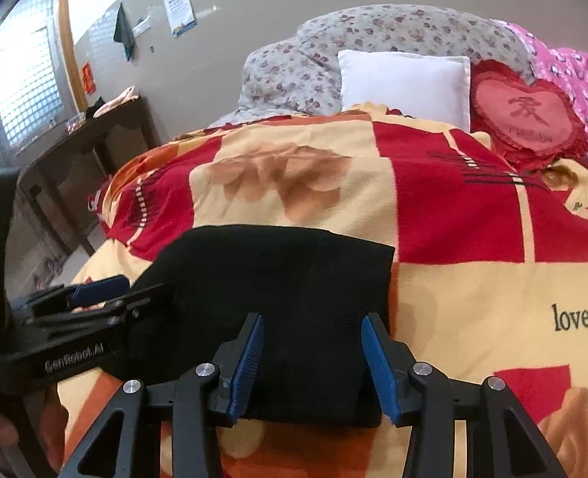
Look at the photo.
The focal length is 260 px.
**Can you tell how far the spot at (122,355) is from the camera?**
About 14.1 cm.

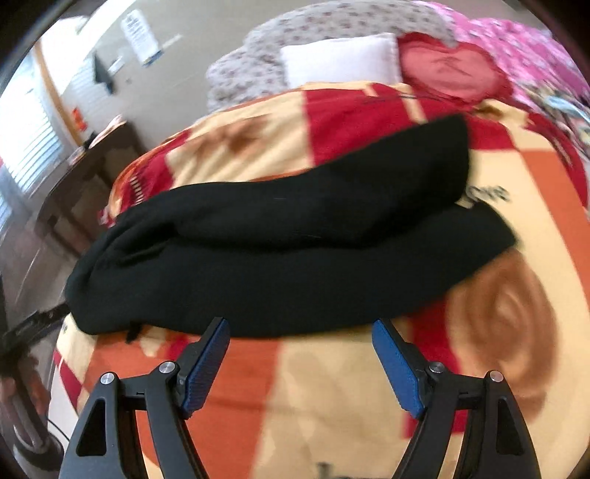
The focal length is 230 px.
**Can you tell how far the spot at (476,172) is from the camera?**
About 16.9 cm.

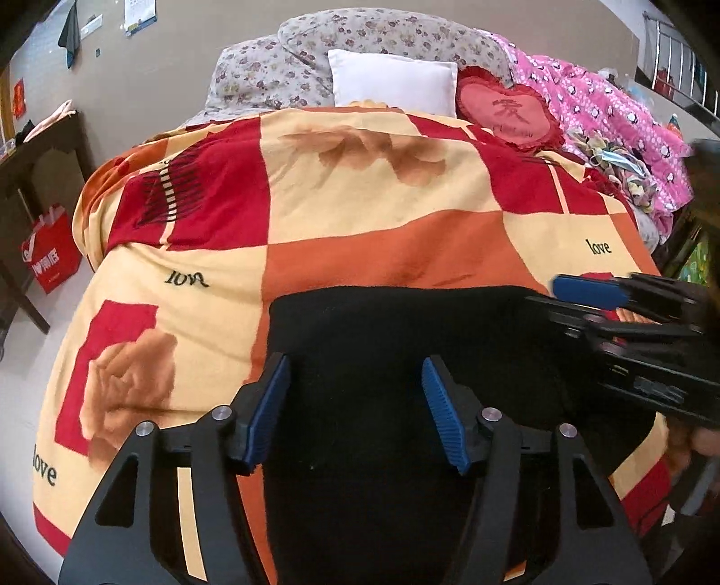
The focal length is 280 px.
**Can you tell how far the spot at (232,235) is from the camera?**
About 25.1 cm.

